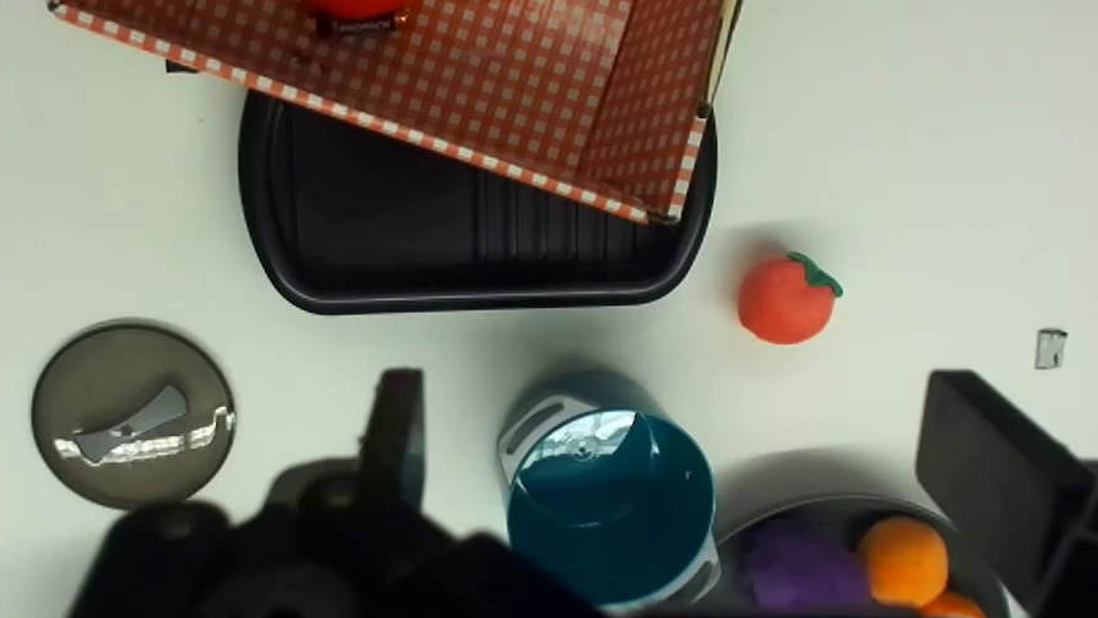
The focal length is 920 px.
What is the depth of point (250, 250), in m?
0.521
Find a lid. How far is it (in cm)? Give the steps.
Pixel: (132, 410)
Edges: (32, 429), (231, 397)
Apparent span = sqrt((231 - 32)**2 + (429 - 397)**2) = 202 px
Physical span ~ 11.3 cm
Depth = focal length * physical span / apparent span = 920 * 11.3 / 202 = 51.5 cm
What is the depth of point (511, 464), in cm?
47.3
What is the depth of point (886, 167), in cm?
55.0
